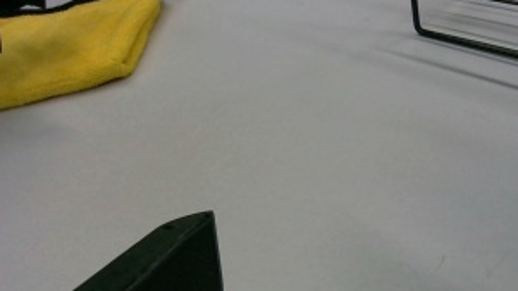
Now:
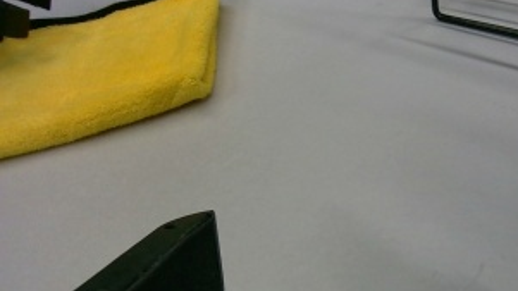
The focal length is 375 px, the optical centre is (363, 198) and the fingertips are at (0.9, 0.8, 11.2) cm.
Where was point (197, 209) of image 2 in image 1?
[194, 208]
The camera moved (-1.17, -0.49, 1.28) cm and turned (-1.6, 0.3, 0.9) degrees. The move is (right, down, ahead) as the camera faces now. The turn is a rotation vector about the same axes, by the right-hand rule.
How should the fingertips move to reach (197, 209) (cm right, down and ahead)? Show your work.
In image 1: (194, 208)
Lens distortion: small
Corrected for the turn = (194, 208) rotated by (1.6, -0.3, -0.9) degrees = (192, 200)
Parallax in y = 200 - 209 = -9 px, too small to triangulate
Depth ~ 18.7 cm
Right of the camera = (x - centre x) * depth / focal length = (197 - 363) * 18.7 / 375 = -8.3 cm
Down from the camera = (y - centre y) * depth / focal length = (209 - 198) * 18.7 / 375 = 0.5 cm
From the fingertips = (right, down, depth) - fingertips = (-8.3, 0.5, 18.7) - (0.9, 0.8, 11.2) = (-9.2, -0.3, 7.5) cm
If I closed now, would that point be between the fingertips? no
